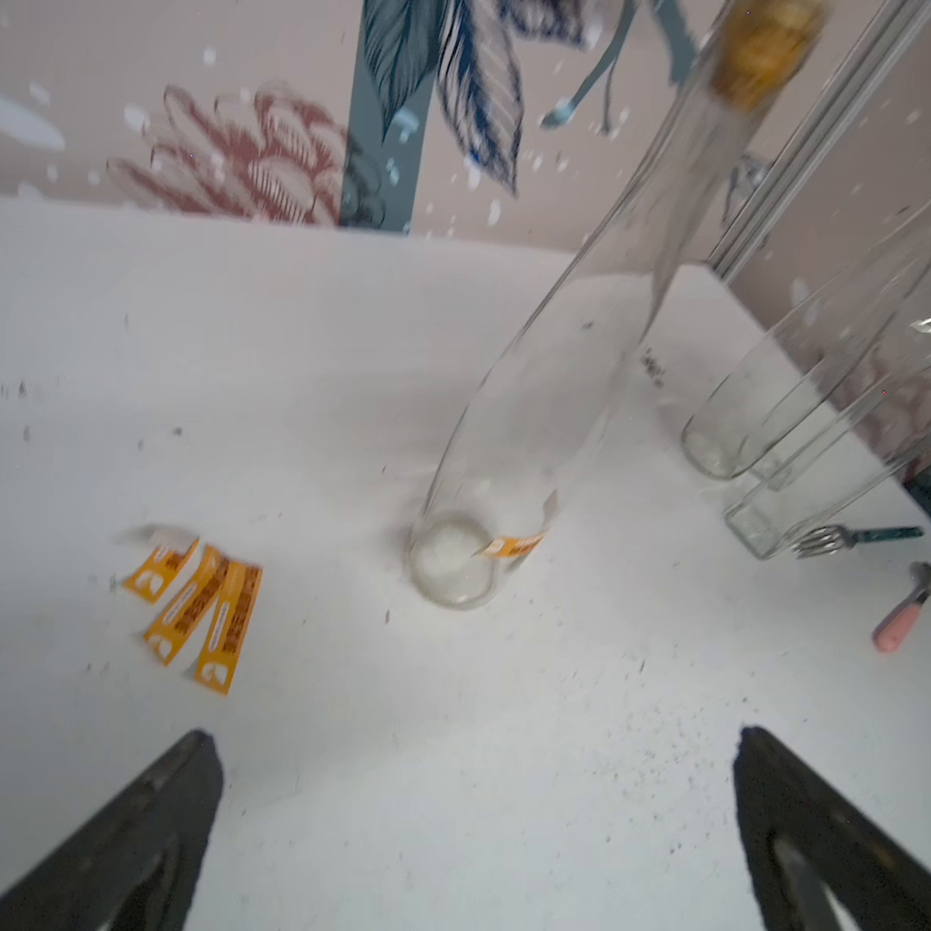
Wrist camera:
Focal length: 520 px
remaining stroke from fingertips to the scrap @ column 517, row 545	178 mm.
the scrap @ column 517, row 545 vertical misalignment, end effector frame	Down 86 mm.
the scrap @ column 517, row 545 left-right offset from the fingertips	Right 25 mm.
